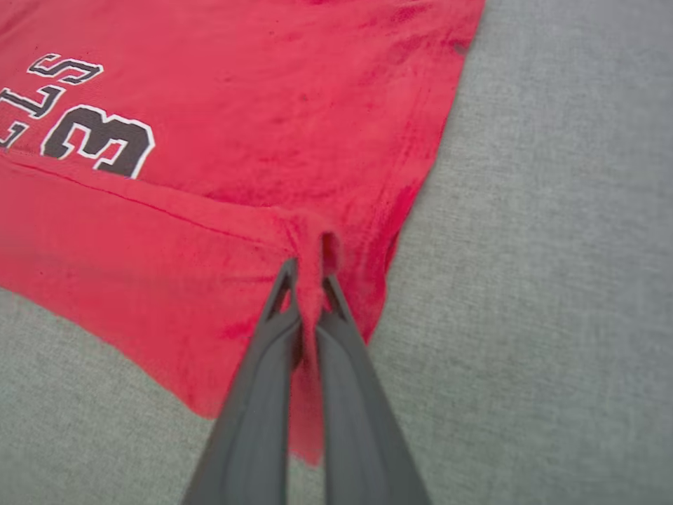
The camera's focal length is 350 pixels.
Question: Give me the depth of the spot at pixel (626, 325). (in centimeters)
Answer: That's 14.0 cm.

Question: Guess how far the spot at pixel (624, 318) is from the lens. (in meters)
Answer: That's 0.141 m.

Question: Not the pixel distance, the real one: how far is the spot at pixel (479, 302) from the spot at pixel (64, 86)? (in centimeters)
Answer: I get 28.1 cm.

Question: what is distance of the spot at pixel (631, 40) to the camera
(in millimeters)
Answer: 190 mm.

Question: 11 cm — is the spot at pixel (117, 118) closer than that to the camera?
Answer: No

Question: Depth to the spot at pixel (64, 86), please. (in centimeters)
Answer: Depth: 20.8 cm.

